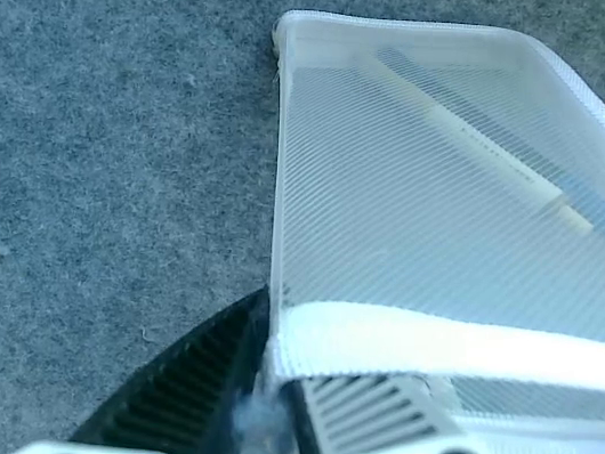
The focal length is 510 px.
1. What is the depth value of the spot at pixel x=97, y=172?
0.260 m.
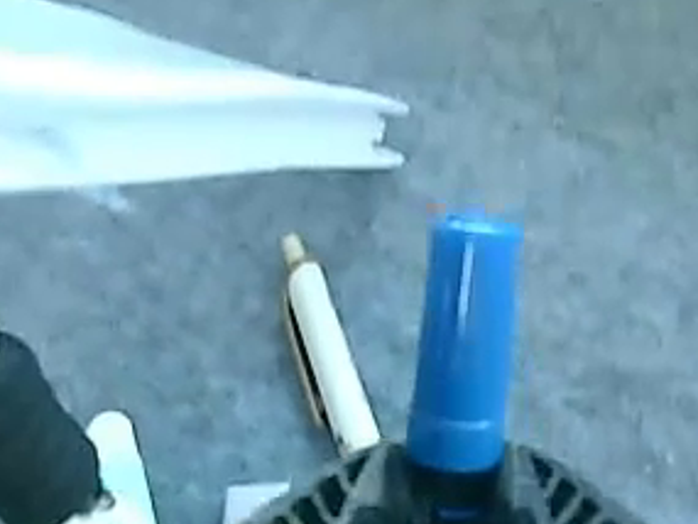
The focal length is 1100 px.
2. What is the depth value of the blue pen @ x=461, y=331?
0.122 m.
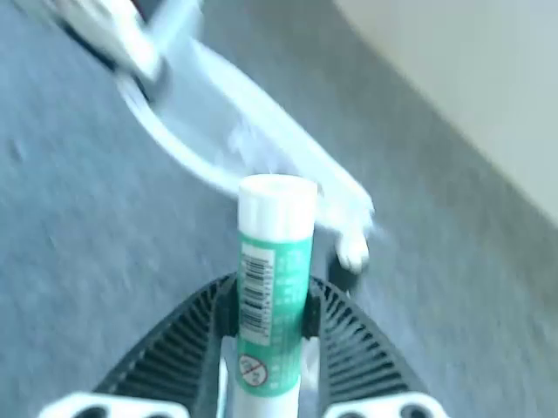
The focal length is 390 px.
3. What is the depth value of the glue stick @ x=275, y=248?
0.105 m.
